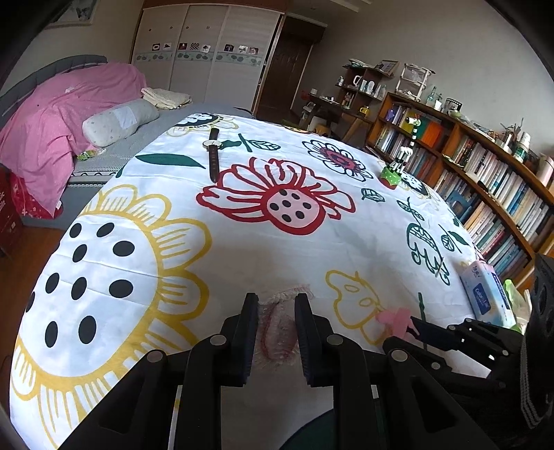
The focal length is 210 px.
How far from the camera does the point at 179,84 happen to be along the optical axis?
7.846 feet

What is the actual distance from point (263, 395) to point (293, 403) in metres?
0.020

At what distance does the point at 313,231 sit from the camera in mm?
223

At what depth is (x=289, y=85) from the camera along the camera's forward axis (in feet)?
13.283

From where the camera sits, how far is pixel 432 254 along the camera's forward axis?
27.3 centimetres

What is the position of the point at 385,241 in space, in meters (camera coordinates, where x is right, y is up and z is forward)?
(0.139, 0.003, 0.252)

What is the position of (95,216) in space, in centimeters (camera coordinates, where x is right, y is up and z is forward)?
(-18.3, 2.8, 15.4)

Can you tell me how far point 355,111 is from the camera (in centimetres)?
186.9

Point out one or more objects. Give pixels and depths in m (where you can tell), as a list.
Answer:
- bed (69, 114)
- toy (396, 318): 0.155 m
- wristwatch (213, 152): 0.254 m
- flowered tablecloth (242, 249): 0.181 m

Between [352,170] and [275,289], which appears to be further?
[352,170]

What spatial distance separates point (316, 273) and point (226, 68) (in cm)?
357.7

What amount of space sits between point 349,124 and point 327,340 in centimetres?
191.8

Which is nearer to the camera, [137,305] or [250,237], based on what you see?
[137,305]

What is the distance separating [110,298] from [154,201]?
0.368 ft

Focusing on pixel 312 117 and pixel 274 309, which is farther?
pixel 312 117

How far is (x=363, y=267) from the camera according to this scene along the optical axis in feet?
0.684

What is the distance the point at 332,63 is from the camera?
2.586 m

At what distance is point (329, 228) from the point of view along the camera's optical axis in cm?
23.3
